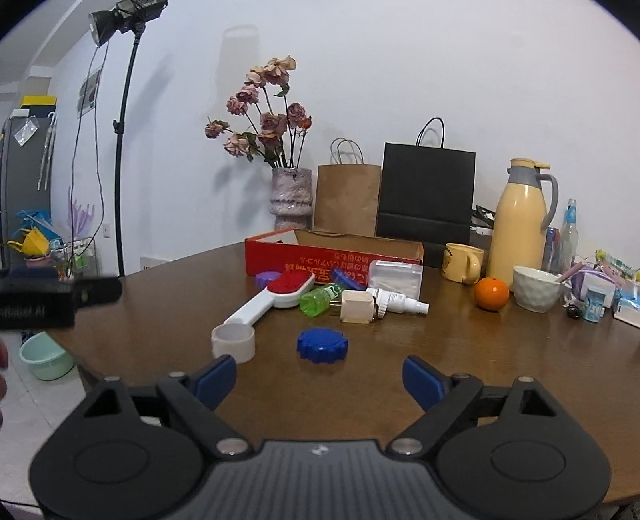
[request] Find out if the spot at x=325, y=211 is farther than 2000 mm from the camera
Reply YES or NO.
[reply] NO
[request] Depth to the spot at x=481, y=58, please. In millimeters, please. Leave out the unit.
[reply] 611
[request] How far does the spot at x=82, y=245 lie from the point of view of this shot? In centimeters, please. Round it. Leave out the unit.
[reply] 134
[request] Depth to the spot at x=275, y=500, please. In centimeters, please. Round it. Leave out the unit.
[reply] 4
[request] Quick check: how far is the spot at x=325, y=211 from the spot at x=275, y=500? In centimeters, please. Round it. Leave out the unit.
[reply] 89
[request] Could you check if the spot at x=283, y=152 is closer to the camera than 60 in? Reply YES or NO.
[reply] YES
